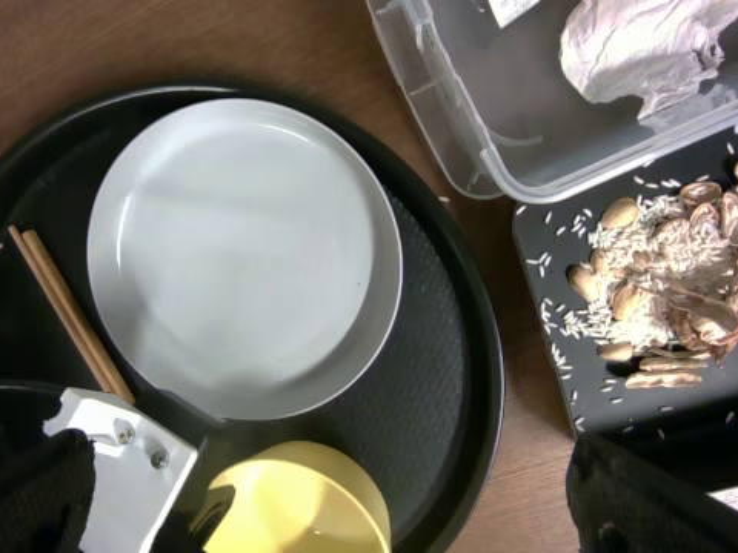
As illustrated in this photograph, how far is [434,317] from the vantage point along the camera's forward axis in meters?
0.299

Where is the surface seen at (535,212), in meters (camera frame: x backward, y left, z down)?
(-0.287, -0.092, -0.036)

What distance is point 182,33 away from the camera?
11.12 inches

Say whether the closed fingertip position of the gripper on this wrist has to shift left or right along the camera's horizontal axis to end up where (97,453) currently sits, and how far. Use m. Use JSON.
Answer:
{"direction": "left", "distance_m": 0.104}

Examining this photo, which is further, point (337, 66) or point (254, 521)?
point (254, 521)

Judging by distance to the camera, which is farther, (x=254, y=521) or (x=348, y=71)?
(x=254, y=521)

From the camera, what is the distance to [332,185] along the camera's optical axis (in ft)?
0.944

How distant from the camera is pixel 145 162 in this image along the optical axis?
28.4cm

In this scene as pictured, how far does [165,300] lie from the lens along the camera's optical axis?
0.307 metres

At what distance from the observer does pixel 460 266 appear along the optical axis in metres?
0.280

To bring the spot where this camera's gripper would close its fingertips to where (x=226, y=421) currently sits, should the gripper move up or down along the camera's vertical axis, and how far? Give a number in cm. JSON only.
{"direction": "down", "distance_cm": 6.0}

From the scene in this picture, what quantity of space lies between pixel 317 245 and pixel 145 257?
11.0 cm

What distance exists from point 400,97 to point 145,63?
153mm

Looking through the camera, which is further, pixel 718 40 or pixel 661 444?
pixel 661 444

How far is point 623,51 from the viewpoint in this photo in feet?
0.836

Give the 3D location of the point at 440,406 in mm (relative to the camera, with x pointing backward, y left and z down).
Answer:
(-308, -43, 79)

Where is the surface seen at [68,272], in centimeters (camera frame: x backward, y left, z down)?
(-30.8, 19.5, -0.3)

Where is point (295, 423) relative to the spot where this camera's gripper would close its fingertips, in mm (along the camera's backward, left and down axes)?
(-222, 39, 59)

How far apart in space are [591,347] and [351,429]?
0.151 meters

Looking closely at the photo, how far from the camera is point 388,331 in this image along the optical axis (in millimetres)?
288

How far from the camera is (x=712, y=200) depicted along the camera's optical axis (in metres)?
0.279

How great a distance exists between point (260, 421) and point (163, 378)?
6.7cm

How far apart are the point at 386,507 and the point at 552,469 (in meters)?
0.106

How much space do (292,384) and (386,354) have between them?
0.204 feet

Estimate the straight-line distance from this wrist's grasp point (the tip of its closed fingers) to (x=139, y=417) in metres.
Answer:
0.139
